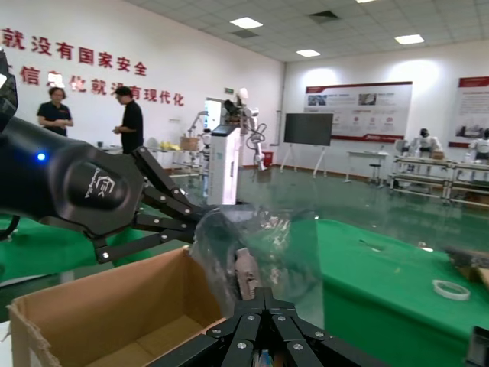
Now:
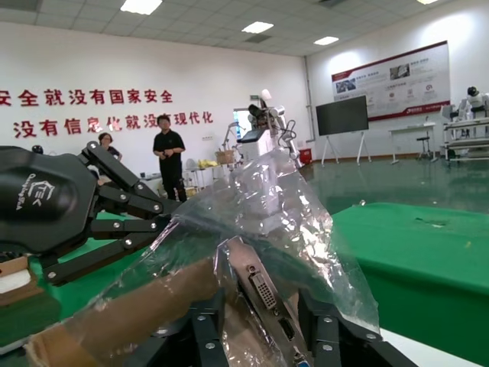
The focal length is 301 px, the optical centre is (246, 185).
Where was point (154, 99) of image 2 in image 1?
[127, 68]
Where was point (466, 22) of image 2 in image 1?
[432, 69]
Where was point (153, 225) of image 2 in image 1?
[184, 225]
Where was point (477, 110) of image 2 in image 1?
[424, 150]
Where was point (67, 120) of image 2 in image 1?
[24, 67]
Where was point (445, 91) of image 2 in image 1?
[401, 126]
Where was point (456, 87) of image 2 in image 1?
[412, 125]
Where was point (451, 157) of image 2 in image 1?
[395, 187]
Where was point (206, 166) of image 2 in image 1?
[168, 149]
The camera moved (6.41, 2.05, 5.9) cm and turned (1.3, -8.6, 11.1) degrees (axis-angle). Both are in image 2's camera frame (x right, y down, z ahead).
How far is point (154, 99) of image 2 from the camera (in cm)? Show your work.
In image 1: (127, 68)
Lens distortion: small
With the camera's turn undone = (127, 68) rotated by (-1.3, 8.6, -11.1) degrees = (159, 101)
Disparity in x = 159 − 154 = 5 px, too small to triangulate
Depth ≈ 604.8 cm
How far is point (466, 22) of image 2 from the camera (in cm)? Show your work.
In image 1: (432, 69)
Lens distortion: small
With the camera's turn undone = (432, 69) rotated by (-1.3, 8.6, -11.1) degrees = (469, 23)
Disparity in x = 469 − 466 = 3 px, too small to triangulate
Depth ≈ 562.6 cm
